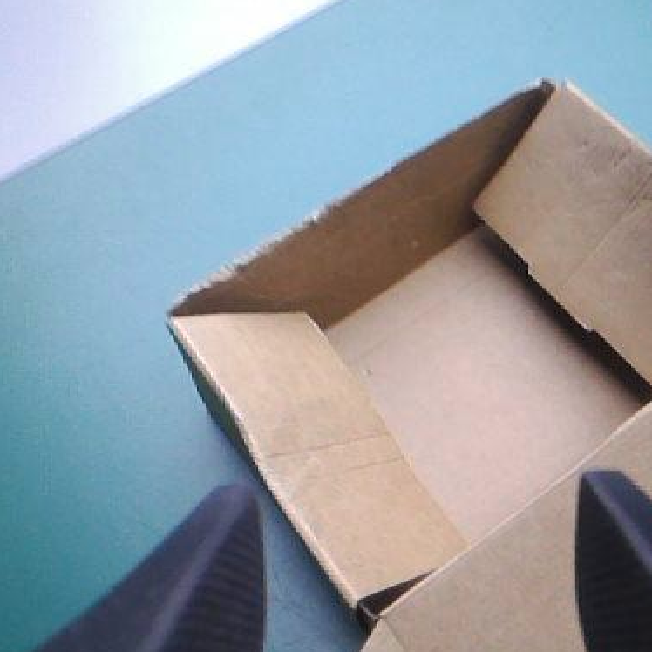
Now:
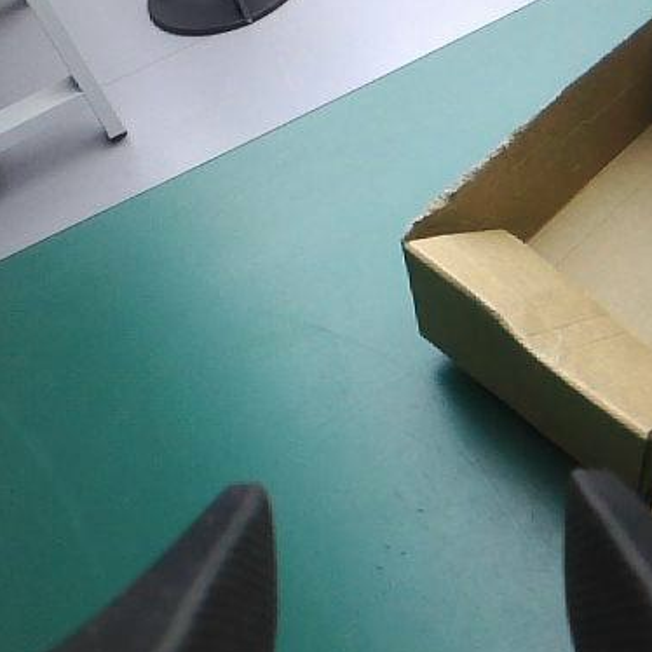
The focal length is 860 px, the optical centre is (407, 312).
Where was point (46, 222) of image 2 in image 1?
out of view
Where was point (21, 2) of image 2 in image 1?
out of view
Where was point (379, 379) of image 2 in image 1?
hidden
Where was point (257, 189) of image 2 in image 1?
out of view
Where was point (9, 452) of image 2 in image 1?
out of view
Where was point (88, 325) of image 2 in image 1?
out of view
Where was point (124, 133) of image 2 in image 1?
out of view
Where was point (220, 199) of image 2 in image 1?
out of view
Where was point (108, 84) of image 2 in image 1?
out of view
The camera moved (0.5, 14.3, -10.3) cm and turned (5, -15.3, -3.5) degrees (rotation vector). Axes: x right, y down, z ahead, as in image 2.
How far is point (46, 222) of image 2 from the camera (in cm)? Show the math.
Match in image 1: out of view, so can't triangulate
Depth by eye ≈ 198.3 cm
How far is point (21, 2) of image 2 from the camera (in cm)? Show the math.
Match in image 1: out of view, so can't triangulate
Depth by eye ≈ 264.9 cm
